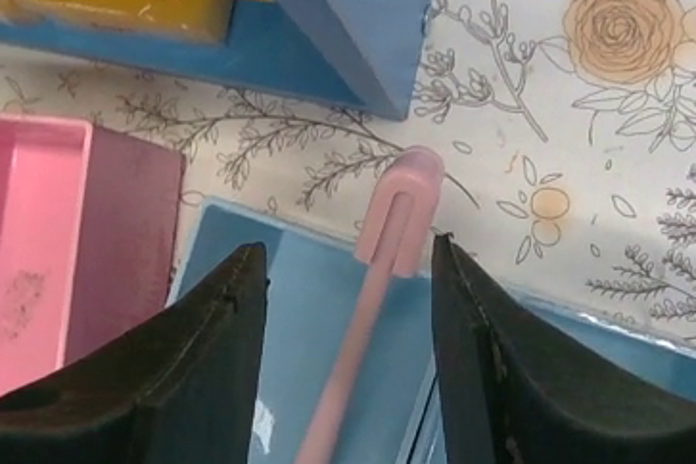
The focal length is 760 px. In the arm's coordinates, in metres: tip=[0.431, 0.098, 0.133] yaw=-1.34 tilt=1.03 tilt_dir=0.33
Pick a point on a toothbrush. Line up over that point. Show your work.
Toothbrush: at (403, 204)
Going straight down, the gripper lands at: (373, 263)
Gap right in the picture ≈ 0.009 m
Gap up in the picture ≈ 0.014 m
Picture right, in the arm's axes = (cos(yaw), sin(yaw)) = (cos(-1.34), sin(-1.34)) = (0.229, -0.973)
Picture up, in the arm's axes = (-sin(yaw), cos(yaw)) = (0.973, 0.229)
Move = gap right × picture right + gap up × picture up = 0.009 × (0.229, -0.973) + 0.014 × (0.973, 0.229) = (0.016, -0.006) m
Goal = tip + move = (0.431, 0.098) + (0.016, -0.006) = (0.447, 0.092) m
Distance to move = √(0.016² + (-0.006)²) = 0.017 m
Lined up before the move (within 0.02 m)? 0.017 < 0.02, so yes
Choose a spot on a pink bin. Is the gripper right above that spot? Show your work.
Pink bin: at (12, 240)
Going straight down, the gripper lands at: (373, 263)
Gap right in the picture ≈ -0.149 m
Gap up in the picture ≈ 0.011 m
Picture right, in the arm's axes = (cos(yaw), sin(yaw)) = (cos(-1.34), sin(-1.34)) = (0.229, -0.973)
Picture up, in the arm's axes = (-sin(yaw), cos(yaw)) = (0.973, 0.229)
Move = gap right × picture right + gap up × picture up = -0.149 × (0.229, -0.973) + 0.011 × (0.973, 0.229) = (-0.023, 0.147) m
Goal = tip + move = (0.431, 0.098) + (-0.023, 0.147) = (0.408, 0.245) m
Distance to move = √((-0.023)² + 0.147²) = 0.149 m
Lined up (within 0.02 m)? 0.149 ≥ 0.02, so no
